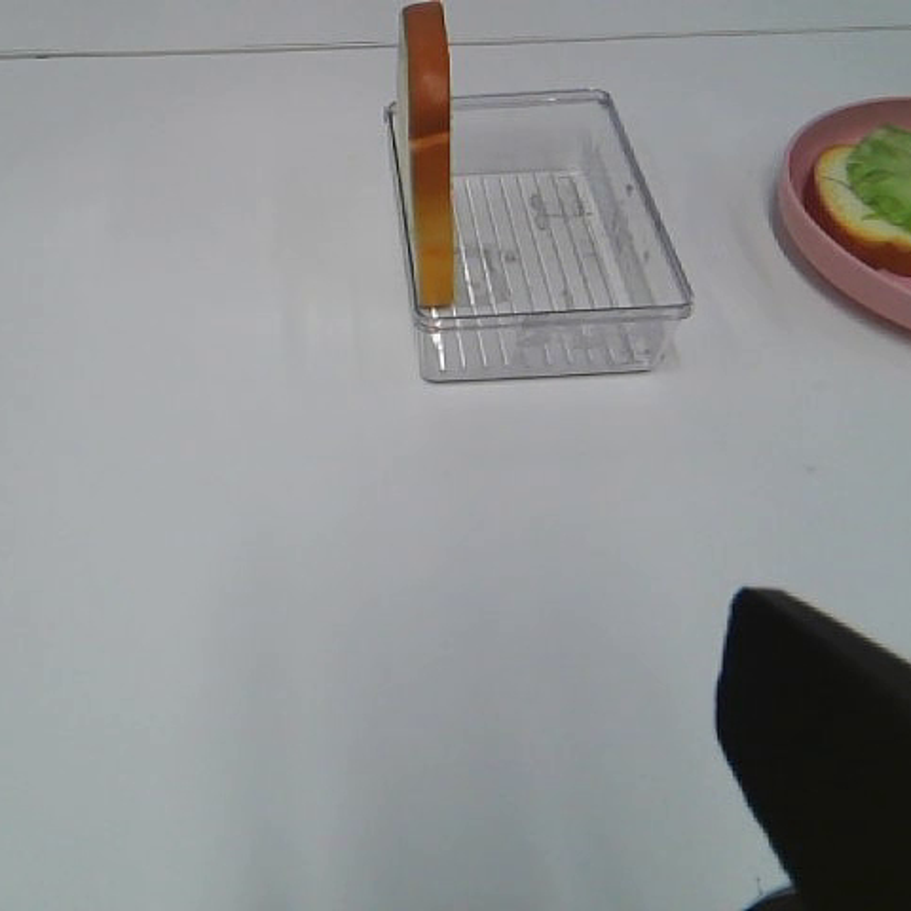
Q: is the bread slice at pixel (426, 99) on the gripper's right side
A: yes
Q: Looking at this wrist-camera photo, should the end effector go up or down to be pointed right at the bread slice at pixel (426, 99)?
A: up
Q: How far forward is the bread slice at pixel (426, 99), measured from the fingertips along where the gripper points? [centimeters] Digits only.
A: 35.6
